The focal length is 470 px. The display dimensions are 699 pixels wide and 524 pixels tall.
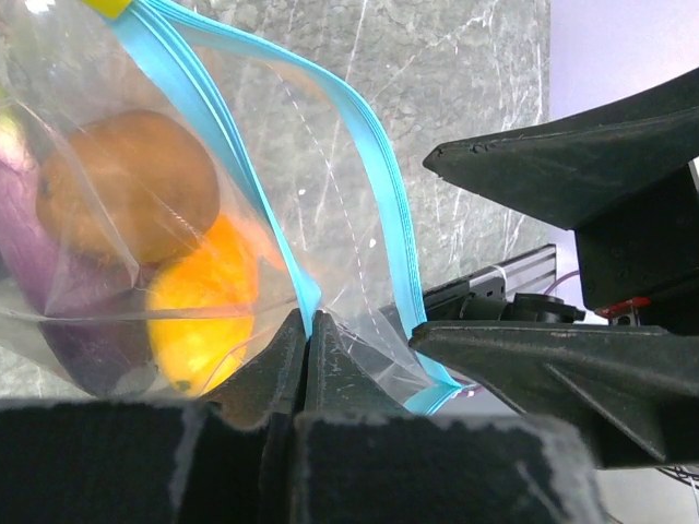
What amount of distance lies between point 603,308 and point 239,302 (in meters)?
0.174

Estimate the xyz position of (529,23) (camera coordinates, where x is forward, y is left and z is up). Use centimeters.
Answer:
(68.2, -25.7, 34.2)

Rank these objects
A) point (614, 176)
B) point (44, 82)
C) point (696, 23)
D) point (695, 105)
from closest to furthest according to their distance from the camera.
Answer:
point (695, 105) → point (614, 176) → point (44, 82) → point (696, 23)

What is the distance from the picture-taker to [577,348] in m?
0.122

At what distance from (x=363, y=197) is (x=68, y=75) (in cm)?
27.4

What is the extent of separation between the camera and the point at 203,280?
0.255 m

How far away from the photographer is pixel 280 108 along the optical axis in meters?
0.396

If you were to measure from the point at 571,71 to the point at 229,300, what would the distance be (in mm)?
701

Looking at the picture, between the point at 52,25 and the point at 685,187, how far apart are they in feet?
1.090

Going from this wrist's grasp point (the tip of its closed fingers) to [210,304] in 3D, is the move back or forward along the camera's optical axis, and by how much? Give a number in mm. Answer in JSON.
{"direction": "forward", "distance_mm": 104}

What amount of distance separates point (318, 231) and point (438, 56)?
26.5cm

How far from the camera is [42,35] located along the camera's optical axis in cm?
27.0

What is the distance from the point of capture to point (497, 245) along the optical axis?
2.232 feet

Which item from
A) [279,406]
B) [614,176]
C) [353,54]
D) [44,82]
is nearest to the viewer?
[279,406]

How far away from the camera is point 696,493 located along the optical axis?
708mm

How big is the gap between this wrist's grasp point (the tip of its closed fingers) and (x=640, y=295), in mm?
116

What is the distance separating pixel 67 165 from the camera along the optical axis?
261mm

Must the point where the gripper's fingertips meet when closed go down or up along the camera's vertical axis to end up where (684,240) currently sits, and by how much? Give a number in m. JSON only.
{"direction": "up", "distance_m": 0.026}

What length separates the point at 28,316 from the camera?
27.4 cm

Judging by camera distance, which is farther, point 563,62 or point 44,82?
point 563,62

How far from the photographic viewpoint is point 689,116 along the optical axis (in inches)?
5.79

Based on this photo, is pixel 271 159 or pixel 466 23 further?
pixel 466 23

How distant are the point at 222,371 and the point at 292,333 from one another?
0.145 meters

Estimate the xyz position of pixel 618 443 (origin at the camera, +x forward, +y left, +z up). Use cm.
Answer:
(15.0, -8.5, -5.7)

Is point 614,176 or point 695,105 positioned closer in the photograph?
point 695,105

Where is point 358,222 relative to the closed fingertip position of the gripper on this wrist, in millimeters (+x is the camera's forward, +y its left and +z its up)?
(327, -20, 58)

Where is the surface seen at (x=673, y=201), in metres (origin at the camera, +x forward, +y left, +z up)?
(0.168, -0.114, 0.021)
